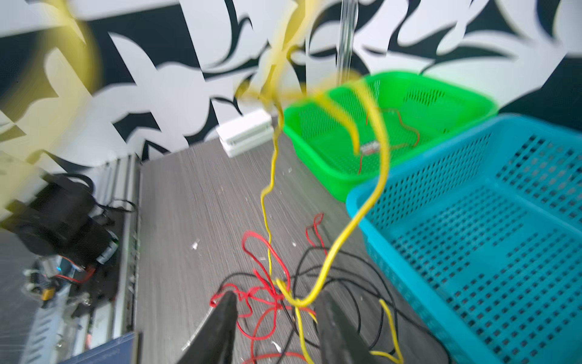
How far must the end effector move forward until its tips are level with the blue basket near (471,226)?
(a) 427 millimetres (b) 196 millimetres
b
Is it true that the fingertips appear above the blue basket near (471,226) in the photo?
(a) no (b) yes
a
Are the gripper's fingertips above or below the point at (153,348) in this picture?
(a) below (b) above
b
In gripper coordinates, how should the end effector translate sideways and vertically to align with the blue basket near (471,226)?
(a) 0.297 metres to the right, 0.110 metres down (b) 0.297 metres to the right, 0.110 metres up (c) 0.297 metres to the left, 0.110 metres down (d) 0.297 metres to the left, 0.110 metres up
a
